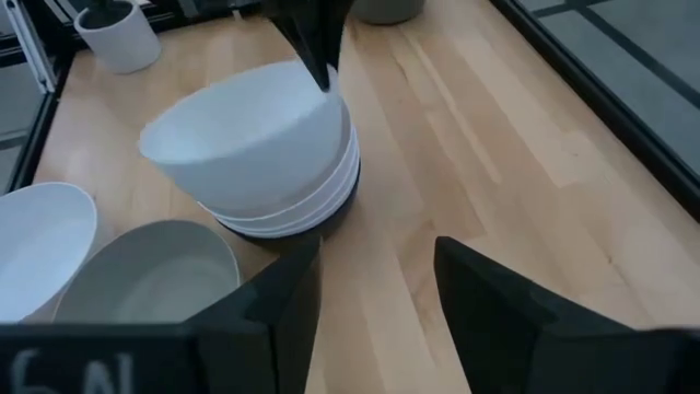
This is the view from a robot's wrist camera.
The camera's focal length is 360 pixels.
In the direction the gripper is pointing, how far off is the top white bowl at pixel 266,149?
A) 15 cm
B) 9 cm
A)
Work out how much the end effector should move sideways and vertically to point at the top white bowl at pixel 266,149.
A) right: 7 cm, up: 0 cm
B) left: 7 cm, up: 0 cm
B)
